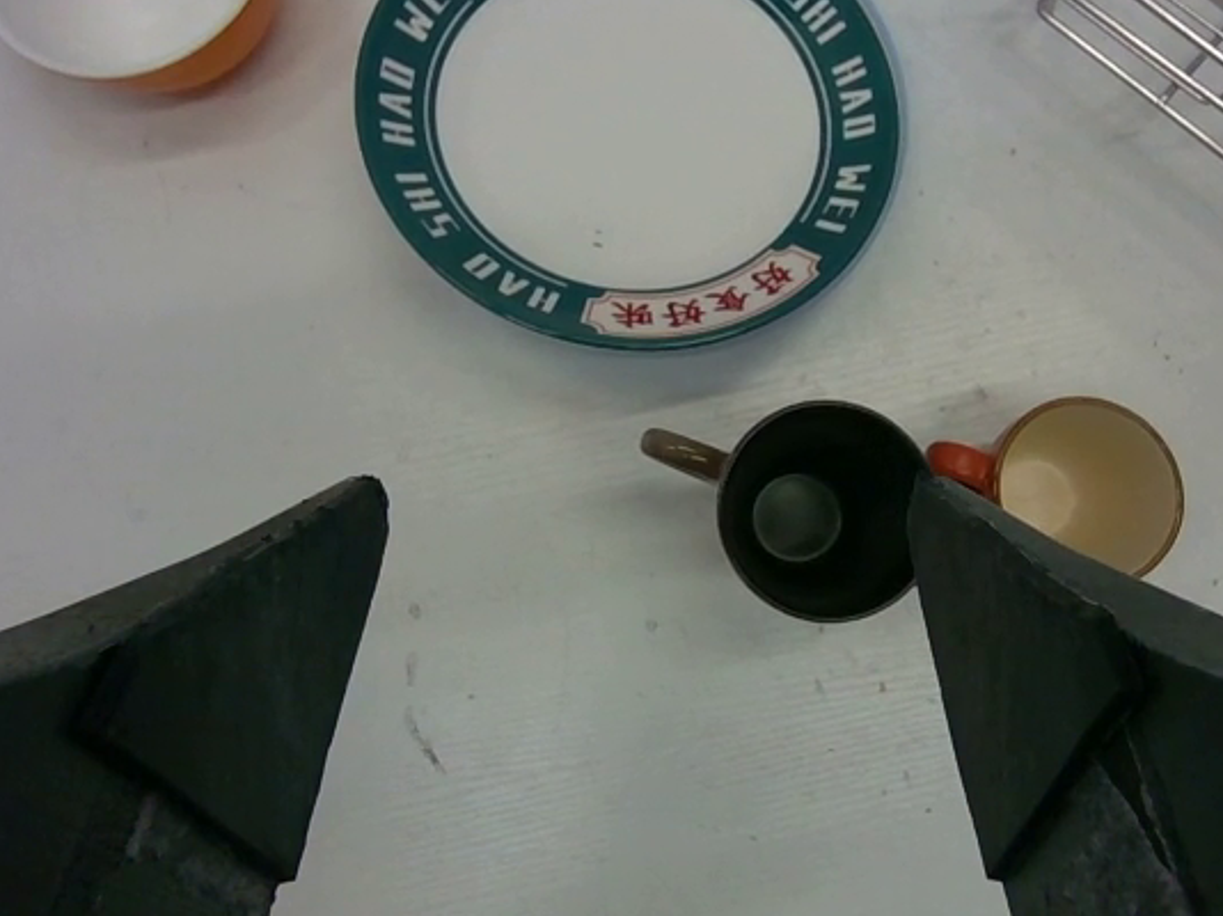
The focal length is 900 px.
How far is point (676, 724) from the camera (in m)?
0.341
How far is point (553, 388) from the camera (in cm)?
36.3
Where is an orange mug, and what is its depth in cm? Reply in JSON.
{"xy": [1077, 468], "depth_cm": 33.9}
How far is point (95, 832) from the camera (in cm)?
7.8
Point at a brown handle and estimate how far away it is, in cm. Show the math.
Pixel: (681, 452)
Endpoints: (642, 439), (723, 469)
Size in the image = sqrt((723 - 642)^2 + (469 - 439)^2) = 86 px
Real size: about 2.8 cm
Distance from the camera = focal length * real size / size in the image = 900 * 2.8 / 86 = 29.3 cm
